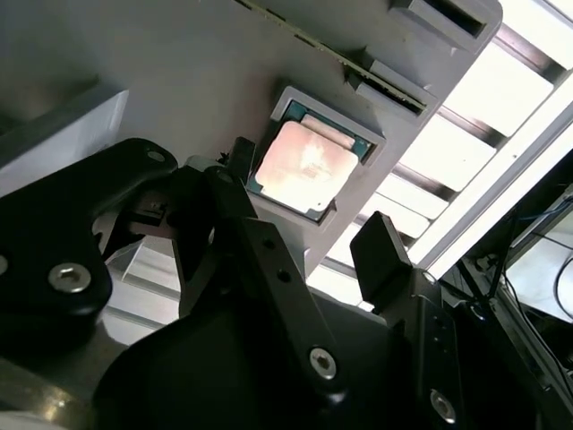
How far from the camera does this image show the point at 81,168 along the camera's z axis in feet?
0.278

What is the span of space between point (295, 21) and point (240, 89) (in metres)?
0.040

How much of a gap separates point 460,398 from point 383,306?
1.96 inches

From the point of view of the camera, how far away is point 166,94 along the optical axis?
6.93 inches

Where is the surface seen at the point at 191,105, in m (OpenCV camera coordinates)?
(-0.047, -0.054, 0.179)

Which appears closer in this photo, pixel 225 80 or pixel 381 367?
pixel 381 367

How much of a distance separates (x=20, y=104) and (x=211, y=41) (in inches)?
4.16

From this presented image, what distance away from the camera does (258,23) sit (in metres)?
0.158

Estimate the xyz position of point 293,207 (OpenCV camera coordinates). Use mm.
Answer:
(5, -3, 196)

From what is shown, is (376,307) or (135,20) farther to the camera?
(135,20)

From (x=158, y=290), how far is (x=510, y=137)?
0.815 ft

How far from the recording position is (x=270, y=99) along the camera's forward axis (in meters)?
0.177

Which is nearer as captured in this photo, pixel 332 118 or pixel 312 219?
pixel 332 118

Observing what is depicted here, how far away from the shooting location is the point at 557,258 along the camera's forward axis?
1150mm

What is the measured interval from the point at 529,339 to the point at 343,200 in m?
1.117

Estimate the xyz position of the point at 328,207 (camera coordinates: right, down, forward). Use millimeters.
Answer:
(24, -3, 200)

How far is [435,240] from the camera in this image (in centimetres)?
23.4

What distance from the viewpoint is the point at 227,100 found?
17.7 cm

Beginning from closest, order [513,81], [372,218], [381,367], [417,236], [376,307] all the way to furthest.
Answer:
[381,367]
[376,307]
[372,218]
[513,81]
[417,236]

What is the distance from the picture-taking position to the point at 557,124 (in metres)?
0.190

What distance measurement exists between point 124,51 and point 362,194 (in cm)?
14.3

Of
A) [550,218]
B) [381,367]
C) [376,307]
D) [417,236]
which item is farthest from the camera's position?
[550,218]

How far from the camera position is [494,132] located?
19.4 cm
